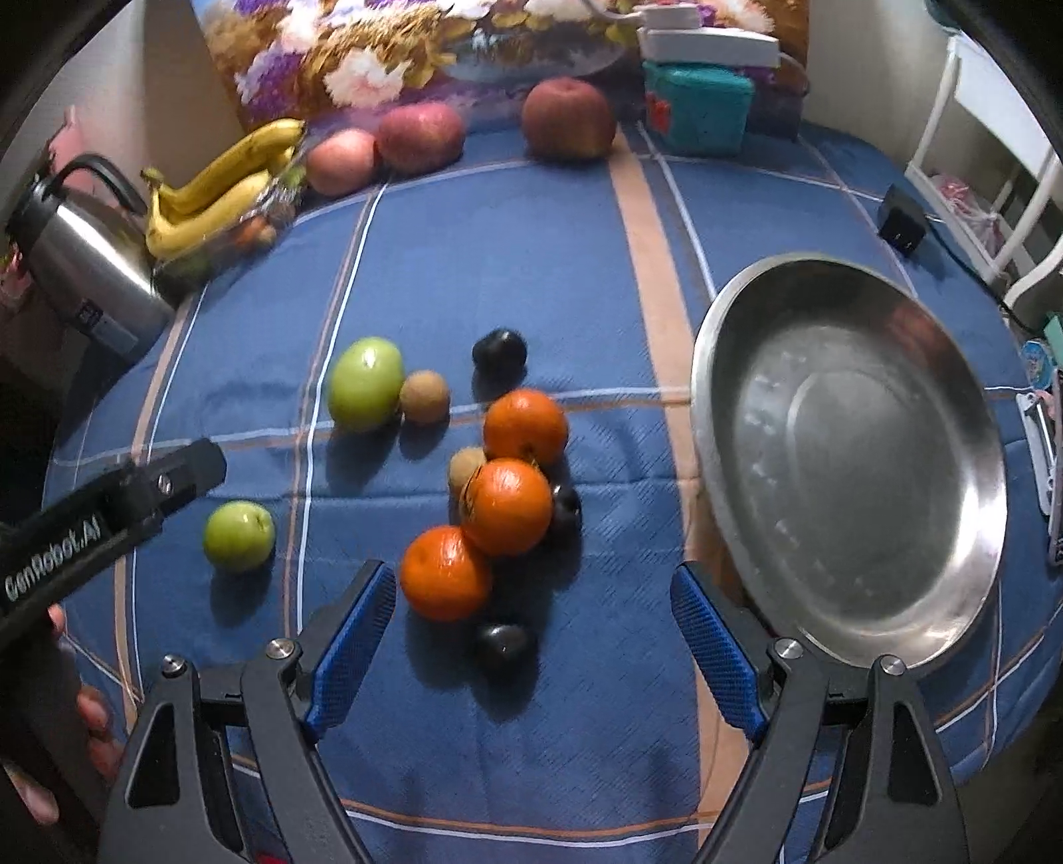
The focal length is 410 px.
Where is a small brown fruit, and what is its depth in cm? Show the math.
Location: (426, 394)
Edges: (424, 370), (424, 423)
Size in the image = 423 - 370 = 53 px
Actual size: about 2.6 cm
Distance from the camera = focal length * actual size / size in the image = 410 * 2.6 / 53 = 20.1 cm
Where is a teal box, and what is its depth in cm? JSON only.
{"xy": [691, 124], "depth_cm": 22.8}
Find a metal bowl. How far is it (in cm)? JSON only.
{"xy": [850, 451], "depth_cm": 16.8}
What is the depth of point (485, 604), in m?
0.170
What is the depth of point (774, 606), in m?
0.124
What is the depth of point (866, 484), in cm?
16.2
